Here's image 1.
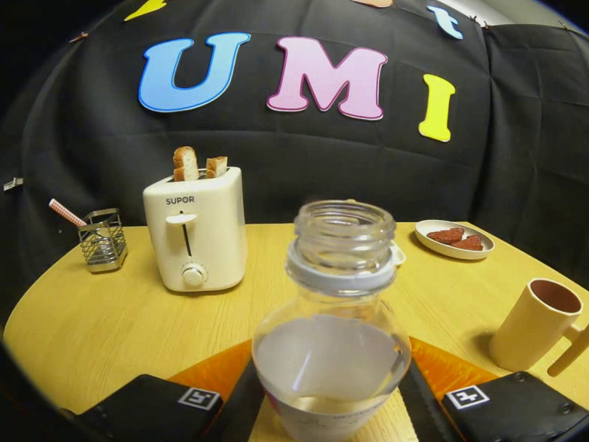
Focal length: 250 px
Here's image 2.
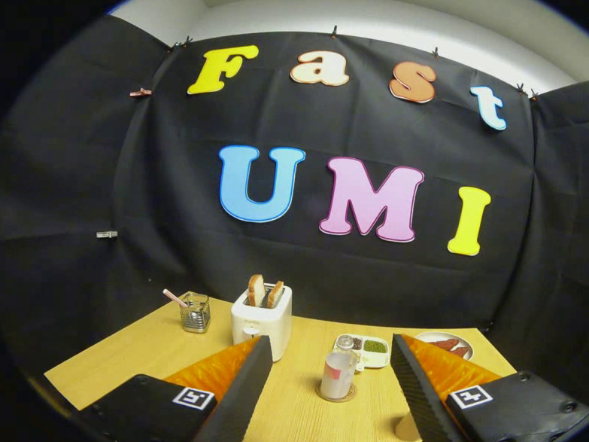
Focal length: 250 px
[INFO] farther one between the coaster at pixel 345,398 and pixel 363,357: Pixel 363,357
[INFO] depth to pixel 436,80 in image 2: 763 mm
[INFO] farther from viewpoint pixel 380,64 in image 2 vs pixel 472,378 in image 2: Pixel 380,64 in image 2
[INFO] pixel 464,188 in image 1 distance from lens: 827 mm
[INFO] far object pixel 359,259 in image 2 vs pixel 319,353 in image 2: Pixel 359,259 in image 2
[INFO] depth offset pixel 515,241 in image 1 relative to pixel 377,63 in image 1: 156 mm
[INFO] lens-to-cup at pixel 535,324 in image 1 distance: 113 mm
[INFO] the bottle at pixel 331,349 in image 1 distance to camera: 84 mm
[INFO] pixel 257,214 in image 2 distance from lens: 878 mm
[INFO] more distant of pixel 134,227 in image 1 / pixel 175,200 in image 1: Pixel 134,227 in image 1
